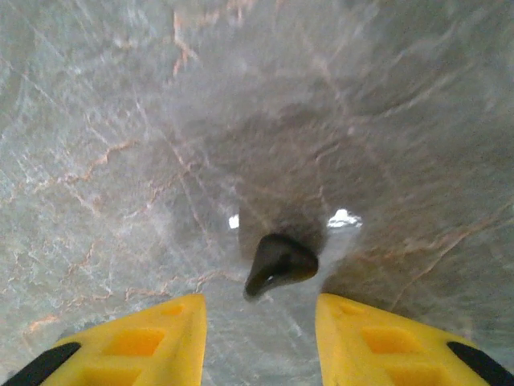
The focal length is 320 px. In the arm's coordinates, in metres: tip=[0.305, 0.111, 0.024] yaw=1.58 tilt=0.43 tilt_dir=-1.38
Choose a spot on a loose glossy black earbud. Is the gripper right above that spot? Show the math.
Loose glossy black earbud: pixel (279, 261)
Spot straight below the gripper: (271, 290)
Gap right in the picture ~ 0.005 m
Gap up in the picture ~ 0.020 m
Picture right, in the arm's axes = (cos(yaw), sin(yaw)) = (cos(1.58), sin(1.58)) = (-0.009, 1.000)
Picture up, in the arm's axes = (-sin(yaw), cos(yaw)) = (-1.000, -0.009)
Move = gap right * picture right + gap up * picture up = 0.005 * (-0.009, 1.000) + 0.020 * (-1.000, -0.009) = (-0.020, 0.005) m
New position = tip + move = (0.305, 0.111) + (-0.020, 0.005) = (0.285, 0.116) m
Length of the move = sqrt((-0.020)**2 + 0.005**2) = 0.021 m
Lined up (within 0.02 m)? 0.021 >= 0.02, so no
